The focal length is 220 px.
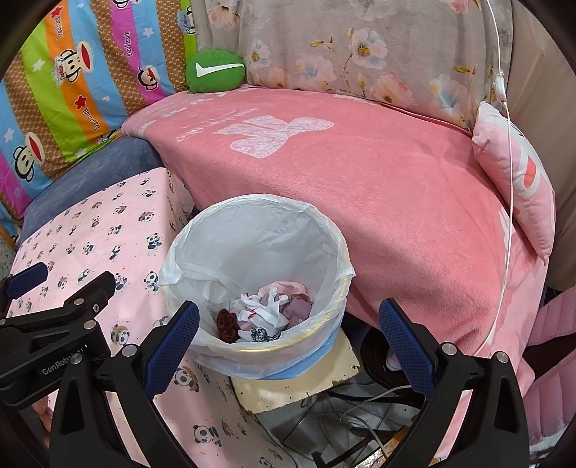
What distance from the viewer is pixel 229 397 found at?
305 millimetres

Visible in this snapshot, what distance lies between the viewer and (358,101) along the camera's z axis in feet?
2.241

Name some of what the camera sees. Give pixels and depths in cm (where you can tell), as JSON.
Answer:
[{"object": "pink pillow", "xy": [518, 180]}, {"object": "pink fleece blanket", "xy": [360, 187], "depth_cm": 32.6}, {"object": "green cushion", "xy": [215, 70], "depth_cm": 88.5}, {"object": "bed", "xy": [414, 202], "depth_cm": 30.3}, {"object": "floral fabric", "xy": [360, 54]}, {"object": "lined waste bin", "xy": [252, 245], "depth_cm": 41.1}]

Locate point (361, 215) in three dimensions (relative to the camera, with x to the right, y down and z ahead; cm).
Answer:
(9.7, -3.6, 28.8)

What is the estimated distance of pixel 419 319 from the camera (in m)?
0.269

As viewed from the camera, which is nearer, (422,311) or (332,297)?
(332,297)

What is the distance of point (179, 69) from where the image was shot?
0.840 m

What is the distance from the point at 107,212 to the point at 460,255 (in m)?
0.647

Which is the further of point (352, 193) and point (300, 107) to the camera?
point (300, 107)

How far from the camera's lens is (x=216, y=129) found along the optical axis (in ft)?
1.645

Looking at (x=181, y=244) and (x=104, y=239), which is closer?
(x=181, y=244)

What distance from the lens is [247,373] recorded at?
0.204 m

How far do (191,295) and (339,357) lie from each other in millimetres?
312

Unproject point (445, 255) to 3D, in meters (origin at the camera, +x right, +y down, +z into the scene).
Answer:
(0.204, 0.016, 0.239)

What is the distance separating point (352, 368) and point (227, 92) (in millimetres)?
1198

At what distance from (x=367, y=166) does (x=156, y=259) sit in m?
0.381

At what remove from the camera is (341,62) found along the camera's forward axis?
2.133 feet

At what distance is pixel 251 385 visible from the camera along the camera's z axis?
1.204 feet
